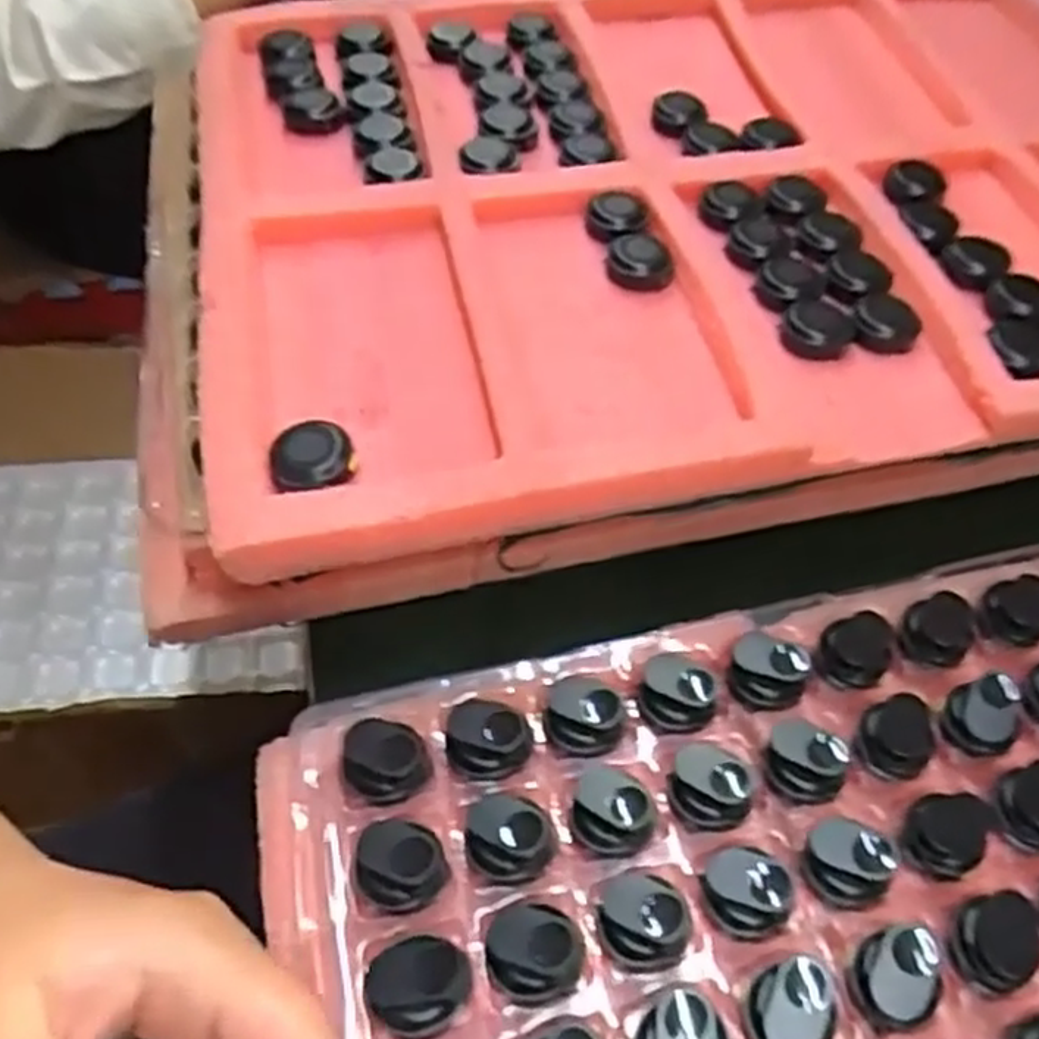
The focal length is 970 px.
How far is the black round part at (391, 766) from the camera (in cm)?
33.6
